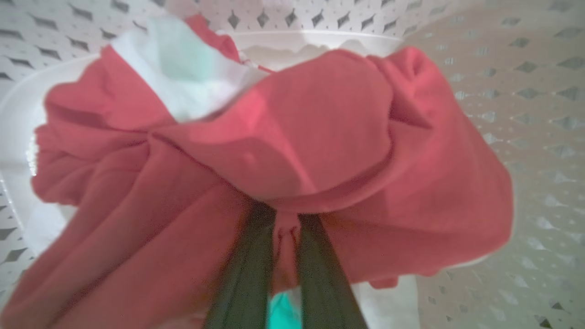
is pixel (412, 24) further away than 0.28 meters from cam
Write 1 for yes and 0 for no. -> 0
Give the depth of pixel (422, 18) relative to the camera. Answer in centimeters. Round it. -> 16 centimeters
